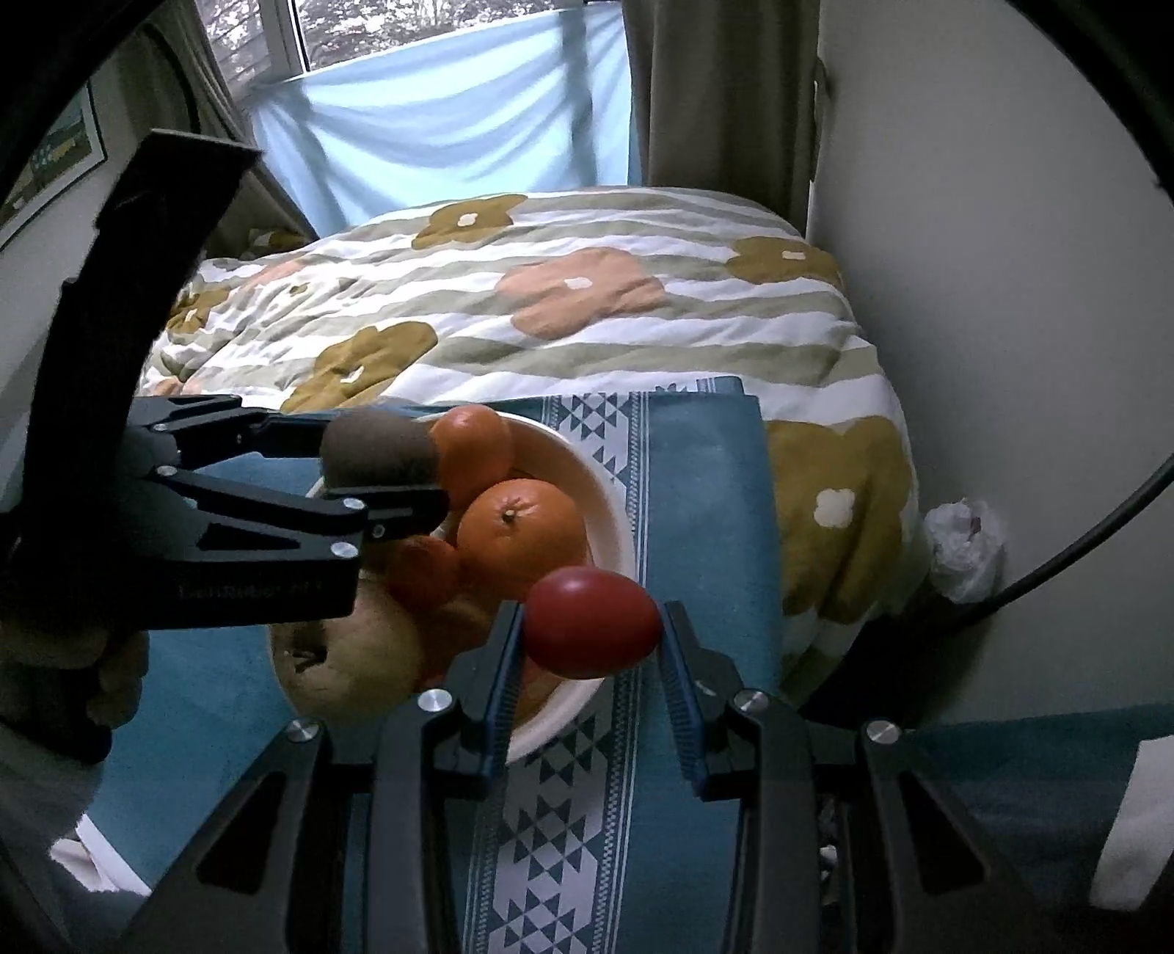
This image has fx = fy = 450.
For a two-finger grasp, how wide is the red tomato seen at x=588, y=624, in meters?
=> Approximately 0.035 m.
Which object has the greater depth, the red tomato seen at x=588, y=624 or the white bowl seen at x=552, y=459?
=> The white bowl, by depth.
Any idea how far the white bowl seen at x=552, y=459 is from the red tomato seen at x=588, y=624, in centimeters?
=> Just about 14.7 cm.
